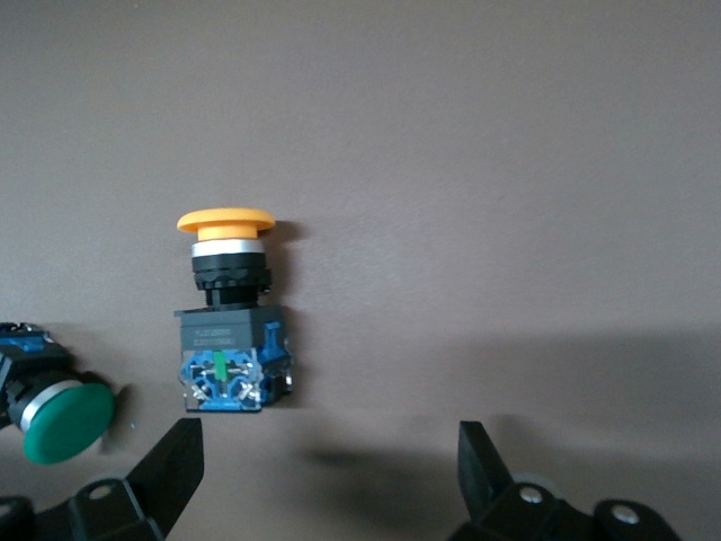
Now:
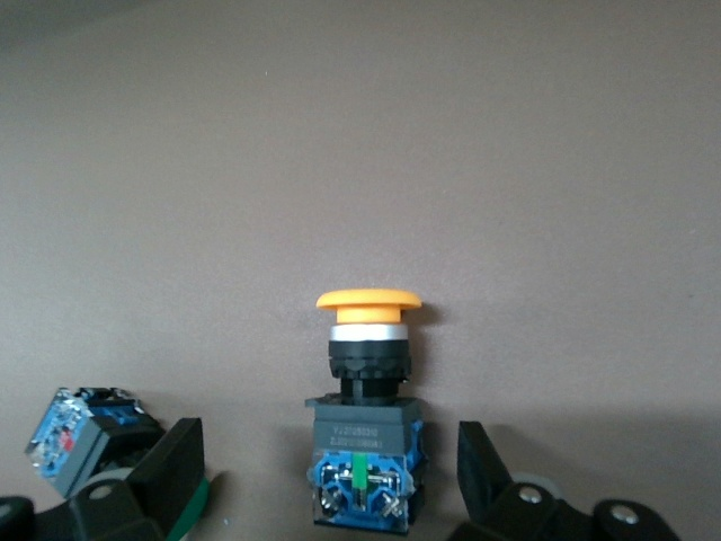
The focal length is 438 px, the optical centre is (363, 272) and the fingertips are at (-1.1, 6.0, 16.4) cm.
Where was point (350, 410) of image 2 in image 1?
[209, 316]
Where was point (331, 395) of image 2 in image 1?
[205, 307]
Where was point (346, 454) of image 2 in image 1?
[208, 353]
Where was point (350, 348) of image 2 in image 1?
[208, 262]
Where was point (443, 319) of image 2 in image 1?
[302, 235]
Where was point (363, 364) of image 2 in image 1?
[217, 275]
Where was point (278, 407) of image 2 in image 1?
[170, 324]
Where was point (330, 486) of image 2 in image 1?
[198, 380]
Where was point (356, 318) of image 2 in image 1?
[213, 235]
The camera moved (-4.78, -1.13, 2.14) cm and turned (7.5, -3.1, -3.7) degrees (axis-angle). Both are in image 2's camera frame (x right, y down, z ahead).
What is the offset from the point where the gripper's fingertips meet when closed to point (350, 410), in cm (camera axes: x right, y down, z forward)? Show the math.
In image 1: (209, 316)
Lens distortion: small
With the camera's turn undone = (209, 316) rotated by (-7.5, 3.1, 3.7) degrees = (228, 364)
Disparity in x = 228 − 350 = -122 px
Pixels from centre = 228 − 363 = -135 px
Depth = (focal length × move right − pixels from centre × move ahead) ÷ disparity = (438 × (-4.78) − (-135) × 2.14) ÷ (-122) = (-2093.64 − (-288.9)) ÷ (-122) = -1804.74 ÷ (-122) = 14.8 cm
Right of the camera = (x − centre x) × depth ÷ focal length = (350 − 363) × 14.8 ÷ 438 = -0.4 cm
Down from the camera = (y − centre y) × depth ÷ focal length = (410 − 272) × 14.8 ÷ 438 = 4.7 cm
Offset = (right, down, depth) − fingertips = (-0.4, 4.7, 14.8) − (-1.1, 6.0, 16.4) = (0.7, -1.3, -1.6) cm
Between the fingers? maybe
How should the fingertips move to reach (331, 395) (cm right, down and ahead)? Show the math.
In image 1: (205, 307)
Lens distortion: small
With the camera's turn undone = (205, 307) rotated by (-7.5, 3.1, 3.7) degrees = (225, 355)
Disparity in x = 225 − 331 = -106 px
Pixels from centre = 225 − 363 = -138 px
Depth = (focal length × move right − pixels from centre × move ahead) ÷ disparity = (438 × (-4.78) − (-138) × 2.14) ÷ (-106) = (-2093.64 − (-295.32)) ÷ (-106) = -1798.32 ÷ (-106) = 17.0 cm
Right of the camera = (x − centre x) × depth ÷ focal length = (331 − 363) × 17.0 ÷ 438 = -1.2 cm
Down from the camera = (y − centre y) × depth ÷ focal length = (395 − 272) × 17.0 ÷ 438 = 4.8 cm
Offset = (right, down, depth) − fingertips = (-1.2, 4.8, 17.0) − (-1.1, 6.0, 16.4) = (-0.1, -1.2, 0.6) cm
Between the fingers? maybe
